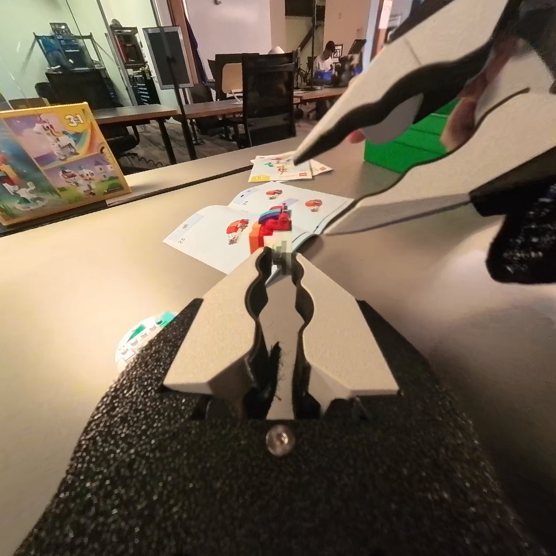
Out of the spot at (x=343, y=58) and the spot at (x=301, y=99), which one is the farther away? The spot at (x=343, y=58).
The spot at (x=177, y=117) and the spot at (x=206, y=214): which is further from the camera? The spot at (x=177, y=117).
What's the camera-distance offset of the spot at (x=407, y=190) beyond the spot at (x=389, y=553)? About 0.07 meters.
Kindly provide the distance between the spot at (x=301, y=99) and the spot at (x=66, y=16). About 4.73 meters.
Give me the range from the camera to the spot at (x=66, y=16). About 3.86 meters.
